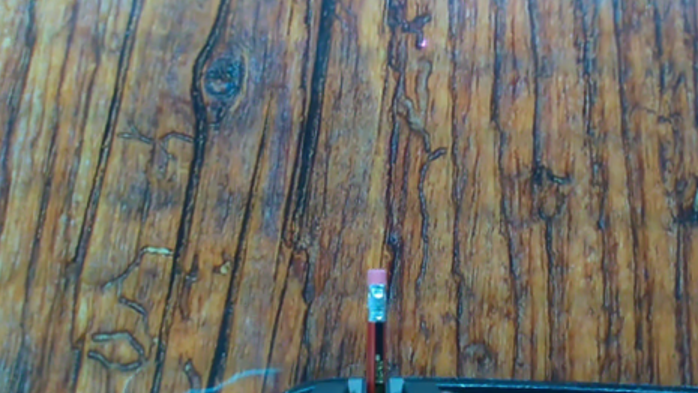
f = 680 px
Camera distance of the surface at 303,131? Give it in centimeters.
~34.2 centimeters

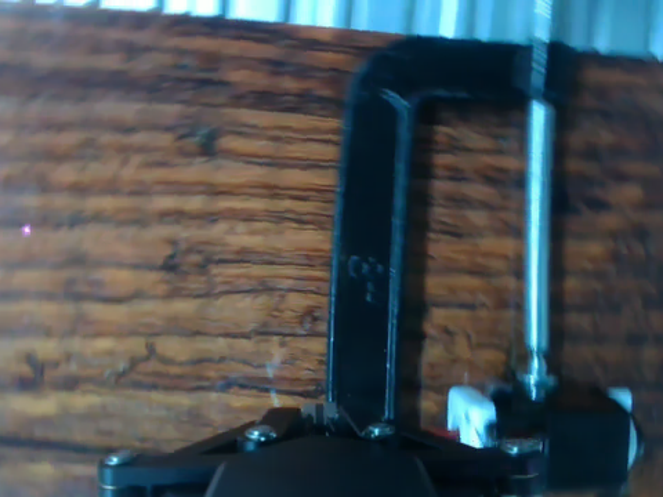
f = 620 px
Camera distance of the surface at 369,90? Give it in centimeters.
~38.5 centimeters

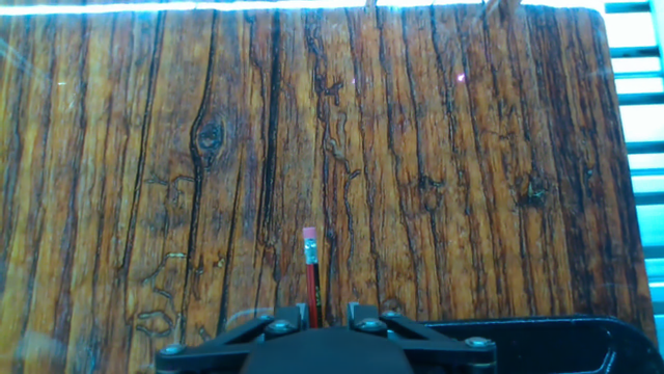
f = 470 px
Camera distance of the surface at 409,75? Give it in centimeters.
~37.4 centimeters

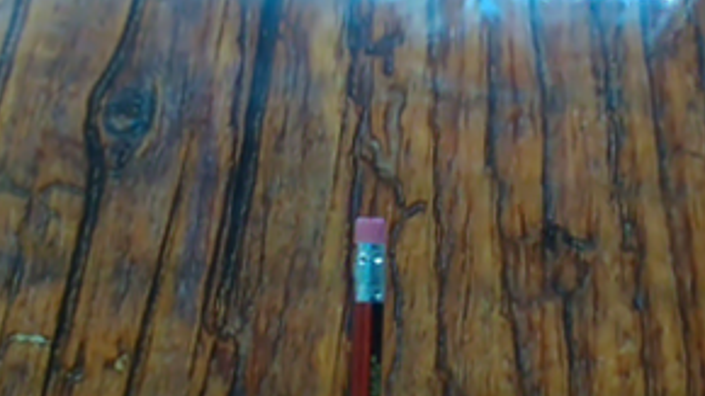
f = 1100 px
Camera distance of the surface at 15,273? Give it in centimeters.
~39.4 centimeters

